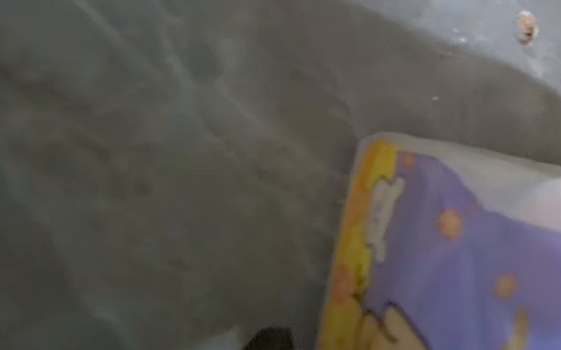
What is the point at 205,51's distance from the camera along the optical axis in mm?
106

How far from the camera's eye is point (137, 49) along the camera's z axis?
10.3 centimetres

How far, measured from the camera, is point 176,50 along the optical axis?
0.105m

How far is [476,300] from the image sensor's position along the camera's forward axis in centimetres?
8.4

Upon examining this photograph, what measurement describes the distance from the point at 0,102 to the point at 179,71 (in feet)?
0.089

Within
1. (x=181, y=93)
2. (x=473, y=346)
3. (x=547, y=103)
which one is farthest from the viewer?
(x=547, y=103)

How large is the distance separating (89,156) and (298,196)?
0.041 meters

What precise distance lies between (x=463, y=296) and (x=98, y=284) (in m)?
0.069

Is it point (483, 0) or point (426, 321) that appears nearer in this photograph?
point (426, 321)

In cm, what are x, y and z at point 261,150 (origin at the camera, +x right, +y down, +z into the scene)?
(-0.3, -0.5, 11.4)

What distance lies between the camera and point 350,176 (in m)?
0.121

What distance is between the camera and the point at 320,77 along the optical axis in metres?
0.115

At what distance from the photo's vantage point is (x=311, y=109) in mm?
115

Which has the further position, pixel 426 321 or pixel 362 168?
pixel 362 168

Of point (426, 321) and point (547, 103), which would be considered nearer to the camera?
point (426, 321)

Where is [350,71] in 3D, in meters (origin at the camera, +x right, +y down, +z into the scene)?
(0.017, -0.024, 0.116)

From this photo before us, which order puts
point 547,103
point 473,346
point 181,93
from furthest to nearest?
1. point 547,103
2. point 181,93
3. point 473,346

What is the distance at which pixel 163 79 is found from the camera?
10.5 centimetres

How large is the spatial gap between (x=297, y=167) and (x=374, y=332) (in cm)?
3.9

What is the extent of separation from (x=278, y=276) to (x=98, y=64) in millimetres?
56

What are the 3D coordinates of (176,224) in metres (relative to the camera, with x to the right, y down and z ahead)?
(-0.019, 0.009, 0.113)

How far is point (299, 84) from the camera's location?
11.3 cm
